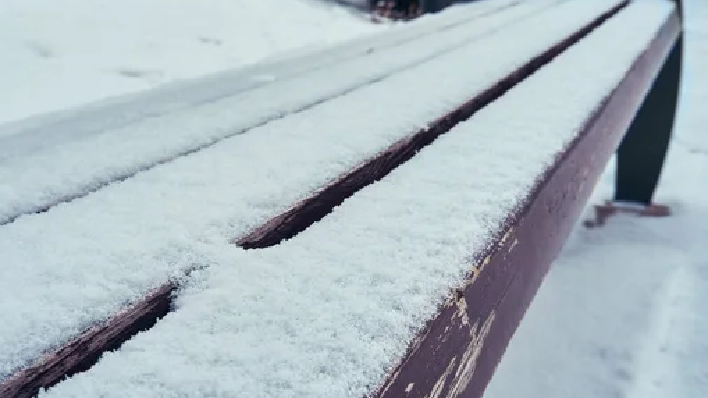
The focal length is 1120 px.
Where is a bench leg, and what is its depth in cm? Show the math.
Position in the image: (648, 137)
Edge pixels: (628, 201), (680, 38)
Size in pixels = √((680 − 628)² + (201 − 38)²) = 171 px
True size ≈ 36.0 cm
Distance from the camera = focal length × true size / size in pixels = 1120 × 36.0 / 171 = 235.8 cm
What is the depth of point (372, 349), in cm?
92.8
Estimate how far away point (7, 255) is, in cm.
102.8
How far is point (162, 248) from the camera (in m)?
1.03
